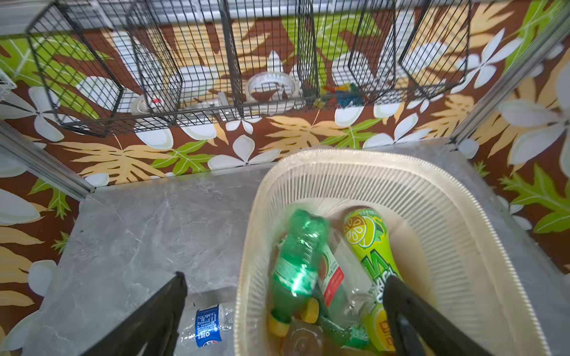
### The green bottle at (297, 262) — depth?
A. 125.6 cm
B. 75.9 cm
C. 27.8 cm
D. 45.9 cm
C

### The spot at (78, 217) — depth?
A. 31.3 cm
B. 53.0 cm
B

### The spot at (77, 257) — depth?
A. 47.5 cm
B. 30.0 cm
C. 75.1 cm
A

### The lime-labelled bottle at (370, 243) — depth?
A. 28.8 cm
B. 110.7 cm
C. 56.4 cm
A

### The spot at (337, 57) — depth?
A. 185.9 cm
B. 88.4 cm
C. 42.1 cm
C

### The spot at (289, 231) — depth?
A. 75.6 cm
B. 31.3 cm
C. 48.6 cm
B

